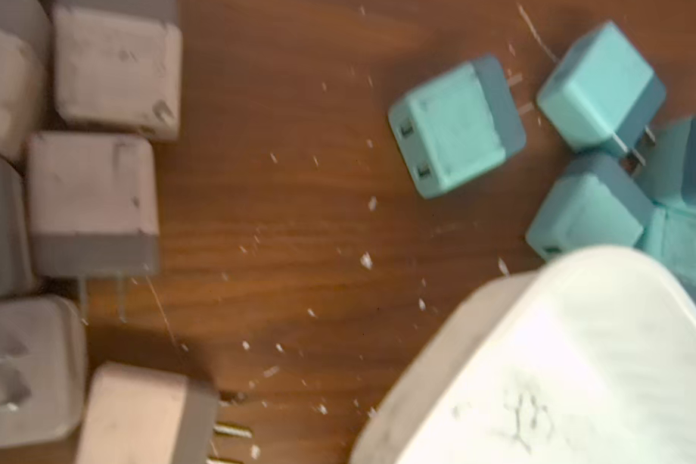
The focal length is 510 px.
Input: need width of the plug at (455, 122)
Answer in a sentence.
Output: The plug at (455, 122) has a width of 50 mm.
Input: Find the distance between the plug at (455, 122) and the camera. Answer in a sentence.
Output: The estimated depth of the plug at (455, 122) from the camera is 208 mm.
